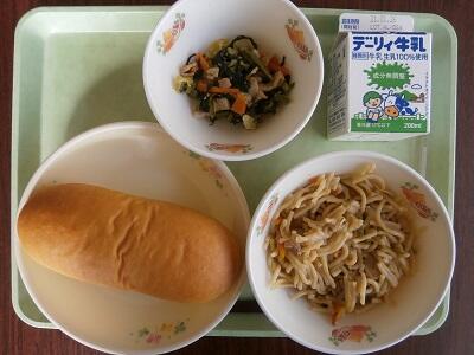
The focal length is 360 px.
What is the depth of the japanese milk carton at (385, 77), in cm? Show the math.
Edges: (378, 13), (378, 141)
Physical size ≈ 9.8 cm
Apparent size = 141 - 13 = 128 px
Distance from the camera = focal length * physical size / apparent size = 360 * 9.8 / 128 = 27.6 cm
